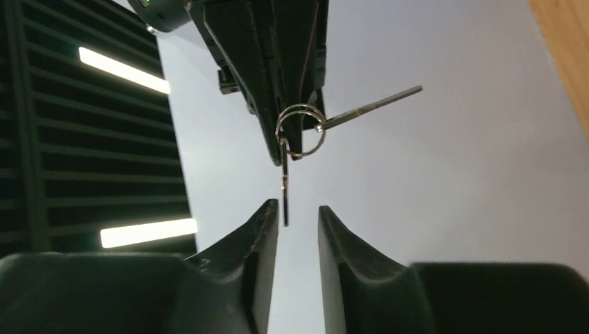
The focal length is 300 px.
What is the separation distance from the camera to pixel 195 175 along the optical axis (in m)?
0.842

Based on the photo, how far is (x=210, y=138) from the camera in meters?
0.827

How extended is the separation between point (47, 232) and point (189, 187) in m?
1.540

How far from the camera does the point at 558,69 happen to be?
551 mm

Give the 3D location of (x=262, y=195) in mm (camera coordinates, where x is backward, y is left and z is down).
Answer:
(-762, 95, 65)

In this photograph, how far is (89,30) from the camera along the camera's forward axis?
243.5cm

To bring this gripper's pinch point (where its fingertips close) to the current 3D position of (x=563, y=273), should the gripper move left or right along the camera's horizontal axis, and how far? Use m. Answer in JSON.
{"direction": "right", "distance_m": 0.031}

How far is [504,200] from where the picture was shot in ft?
1.918

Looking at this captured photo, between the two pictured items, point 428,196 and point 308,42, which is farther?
point 428,196

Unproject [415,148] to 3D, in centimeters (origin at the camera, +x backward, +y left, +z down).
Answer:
(-65.3, -25.1, -4.7)

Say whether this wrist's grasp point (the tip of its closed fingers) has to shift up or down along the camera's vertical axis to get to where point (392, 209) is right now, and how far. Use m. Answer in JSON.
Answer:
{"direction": "down", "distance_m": 0.069}

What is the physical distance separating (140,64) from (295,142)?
123.09 inches

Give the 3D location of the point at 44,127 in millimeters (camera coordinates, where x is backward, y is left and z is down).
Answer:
(-1952, 1680, -279)

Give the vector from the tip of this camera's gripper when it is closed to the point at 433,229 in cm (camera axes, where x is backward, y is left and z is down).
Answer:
(-48.1, -28.2, 10.8)

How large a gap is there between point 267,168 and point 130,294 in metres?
0.731

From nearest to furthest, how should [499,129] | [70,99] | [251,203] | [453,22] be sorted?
[499,129] < [453,22] < [251,203] < [70,99]

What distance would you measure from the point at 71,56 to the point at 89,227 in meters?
1.292

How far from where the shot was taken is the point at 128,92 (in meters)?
2.552

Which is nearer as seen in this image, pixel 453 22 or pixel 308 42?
pixel 308 42

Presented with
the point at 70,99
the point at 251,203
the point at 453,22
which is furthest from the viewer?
the point at 70,99

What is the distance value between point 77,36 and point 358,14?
2.574 meters

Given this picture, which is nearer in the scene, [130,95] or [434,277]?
[434,277]

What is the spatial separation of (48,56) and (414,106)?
257.8 centimetres

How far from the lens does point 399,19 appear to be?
677mm

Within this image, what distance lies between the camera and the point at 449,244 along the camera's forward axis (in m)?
0.616

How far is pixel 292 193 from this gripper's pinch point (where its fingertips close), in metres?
0.605

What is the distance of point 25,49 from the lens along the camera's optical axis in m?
1.984
